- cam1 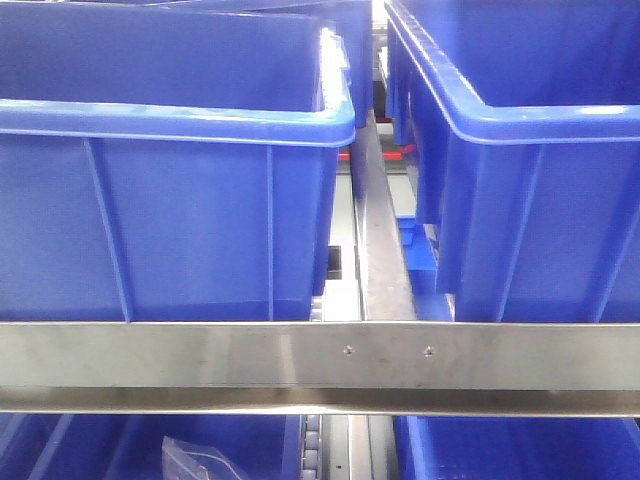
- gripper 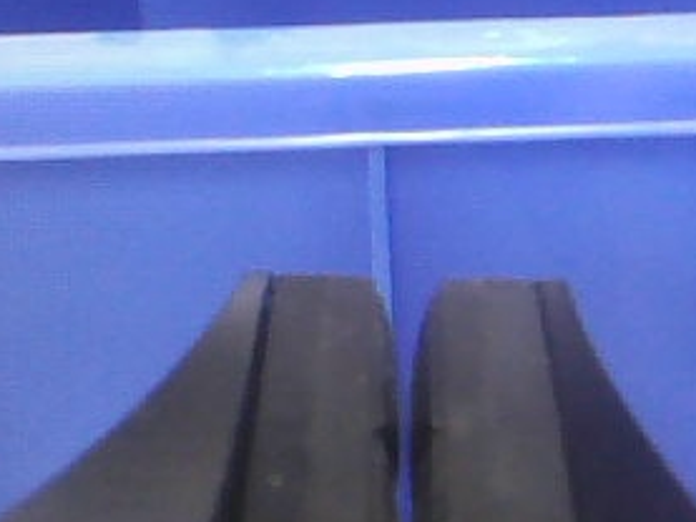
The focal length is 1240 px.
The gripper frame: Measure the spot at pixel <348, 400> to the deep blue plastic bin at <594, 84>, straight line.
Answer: 10.1 centimetres
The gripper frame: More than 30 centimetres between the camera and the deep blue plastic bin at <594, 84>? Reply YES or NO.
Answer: NO
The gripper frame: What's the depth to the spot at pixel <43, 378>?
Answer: 24.7 centimetres
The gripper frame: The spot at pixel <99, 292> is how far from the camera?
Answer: 23.2 centimetres
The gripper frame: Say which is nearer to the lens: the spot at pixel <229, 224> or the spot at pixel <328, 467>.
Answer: the spot at pixel <328, 467>
